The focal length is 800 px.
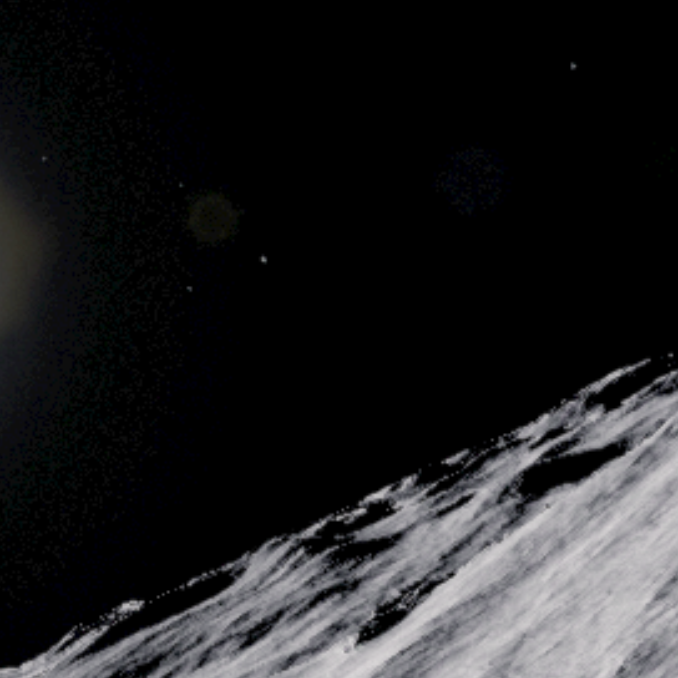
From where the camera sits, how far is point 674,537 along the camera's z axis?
2453 inches

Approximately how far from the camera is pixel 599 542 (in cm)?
8166

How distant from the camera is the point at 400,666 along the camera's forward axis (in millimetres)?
76967

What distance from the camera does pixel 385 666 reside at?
80346 mm

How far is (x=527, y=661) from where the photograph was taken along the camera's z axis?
5554cm
